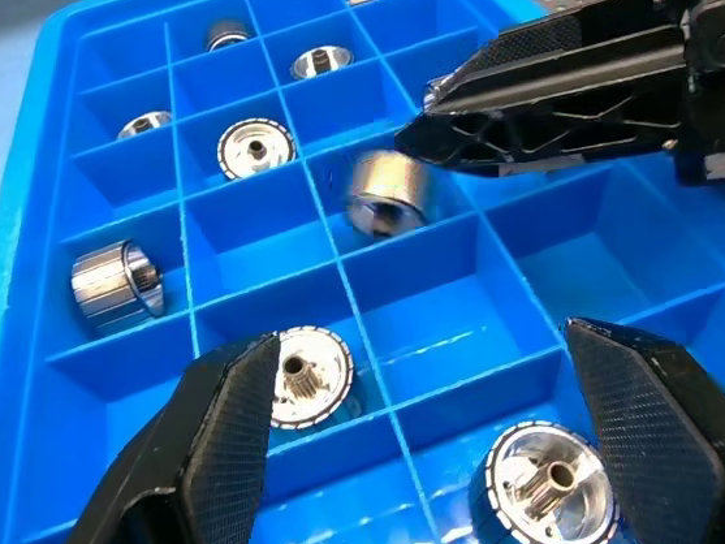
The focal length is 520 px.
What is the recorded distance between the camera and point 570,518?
13.5cm

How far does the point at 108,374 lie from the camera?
0.186 metres

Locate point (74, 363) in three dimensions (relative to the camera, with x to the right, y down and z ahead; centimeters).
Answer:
(-9.8, 3.1, 17.7)

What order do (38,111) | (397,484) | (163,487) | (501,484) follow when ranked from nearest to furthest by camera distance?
(163,487)
(501,484)
(397,484)
(38,111)

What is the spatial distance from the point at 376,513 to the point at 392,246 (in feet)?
0.291

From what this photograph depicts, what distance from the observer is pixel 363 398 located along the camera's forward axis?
18.0 centimetres

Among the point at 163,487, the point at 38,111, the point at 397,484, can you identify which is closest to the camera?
the point at 163,487

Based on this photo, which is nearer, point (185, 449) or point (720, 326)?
point (185, 449)

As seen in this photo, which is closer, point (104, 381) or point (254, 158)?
point (104, 381)

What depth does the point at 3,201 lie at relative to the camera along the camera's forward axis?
0.654 ft

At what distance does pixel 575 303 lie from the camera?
194 millimetres

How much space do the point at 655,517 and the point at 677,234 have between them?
11.4 centimetres

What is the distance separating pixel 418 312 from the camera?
0.668ft

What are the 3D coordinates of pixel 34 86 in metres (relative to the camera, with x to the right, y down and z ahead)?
(-0.160, -0.091, 0.252)

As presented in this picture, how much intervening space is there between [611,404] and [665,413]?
1.7 centimetres

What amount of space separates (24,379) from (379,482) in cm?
11.6

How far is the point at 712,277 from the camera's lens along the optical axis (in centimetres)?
14.9

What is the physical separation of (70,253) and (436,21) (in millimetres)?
222

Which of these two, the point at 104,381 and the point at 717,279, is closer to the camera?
the point at 717,279

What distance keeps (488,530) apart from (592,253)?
116 mm

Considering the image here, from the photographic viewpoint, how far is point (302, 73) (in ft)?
0.908

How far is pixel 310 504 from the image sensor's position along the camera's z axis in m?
0.170

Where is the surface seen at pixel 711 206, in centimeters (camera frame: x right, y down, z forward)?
(9.9, -1.9, 14.3)
